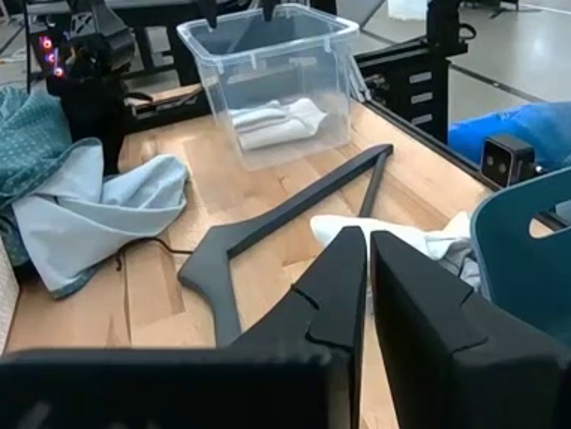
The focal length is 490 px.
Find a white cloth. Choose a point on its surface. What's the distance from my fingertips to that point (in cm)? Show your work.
Where the fingertips would meet: at (366, 247), depth ~ 11.0 cm
White cloth: at (273, 123), depth ~ 58.1 cm
Forward = object depth - fingertip depth = 58.1 - 11.0 = 47.1 cm
Right of the fingertips ~ -6.8 cm
Down from the fingertips ~ -6.6 cm
Distance = sqrt(forward**2 + right**2 + down**2) = sqrt(47.1**2 + (-6.8)**2 + (-6.6)**2) = 48.0 cm
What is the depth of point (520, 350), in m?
0.058
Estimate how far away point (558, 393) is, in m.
0.037
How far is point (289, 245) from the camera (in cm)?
46.9
